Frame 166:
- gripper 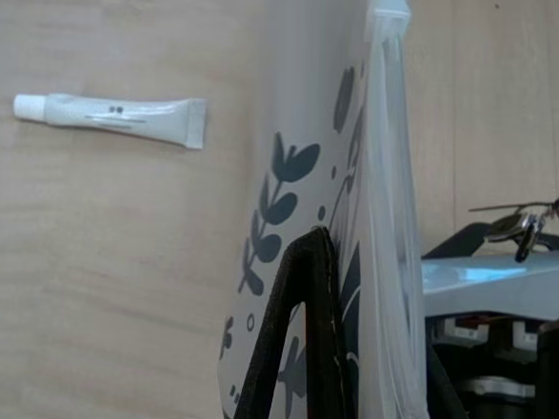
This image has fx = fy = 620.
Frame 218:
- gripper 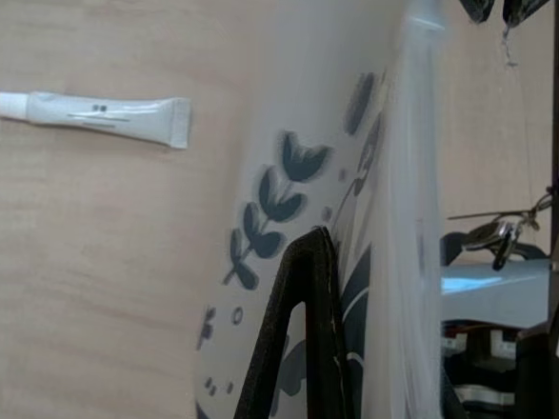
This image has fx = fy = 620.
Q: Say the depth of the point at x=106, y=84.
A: 26.6 centimetres from the camera.
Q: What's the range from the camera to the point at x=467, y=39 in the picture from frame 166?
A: The point at x=467, y=39 in the picture from frame 166 sits about 123.9 centimetres away.
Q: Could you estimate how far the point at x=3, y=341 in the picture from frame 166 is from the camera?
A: Close to 21.8 centimetres.
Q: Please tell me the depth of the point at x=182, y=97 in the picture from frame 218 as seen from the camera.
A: Approximately 26.0 centimetres.
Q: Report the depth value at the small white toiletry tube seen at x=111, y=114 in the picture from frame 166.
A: About 25.2 centimetres from the camera.
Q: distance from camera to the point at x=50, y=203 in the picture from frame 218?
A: Somewhere near 23.9 centimetres.
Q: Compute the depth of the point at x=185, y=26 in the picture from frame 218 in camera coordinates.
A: Roughly 28.4 centimetres from the viewpoint.
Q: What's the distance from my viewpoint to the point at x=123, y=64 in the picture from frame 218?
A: About 27.1 centimetres.
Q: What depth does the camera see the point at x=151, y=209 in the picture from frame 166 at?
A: 24.6 centimetres or so.
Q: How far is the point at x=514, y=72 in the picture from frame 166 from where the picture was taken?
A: 122.8 centimetres.
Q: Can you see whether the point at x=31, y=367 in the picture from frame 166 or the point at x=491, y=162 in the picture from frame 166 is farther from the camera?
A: The point at x=491, y=162 in the picture from frame 166 sits farther back.
